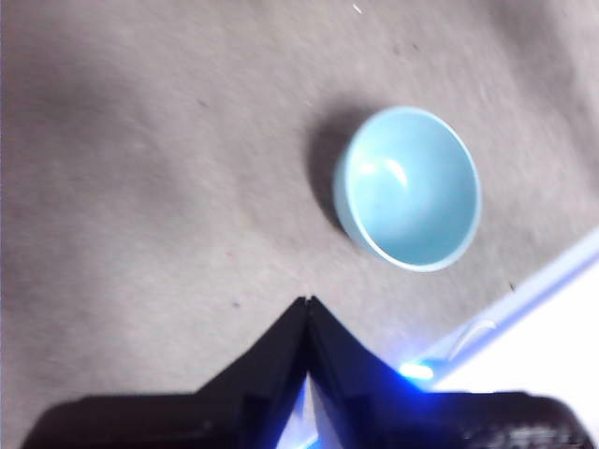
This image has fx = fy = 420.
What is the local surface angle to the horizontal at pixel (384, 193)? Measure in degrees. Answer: 8
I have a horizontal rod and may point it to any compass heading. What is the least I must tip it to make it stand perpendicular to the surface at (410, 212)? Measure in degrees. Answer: 59
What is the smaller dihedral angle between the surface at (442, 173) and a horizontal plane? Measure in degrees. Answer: 62
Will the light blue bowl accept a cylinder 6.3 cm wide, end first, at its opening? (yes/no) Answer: Yes
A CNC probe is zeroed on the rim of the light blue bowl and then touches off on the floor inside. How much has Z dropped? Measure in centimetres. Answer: 5.0
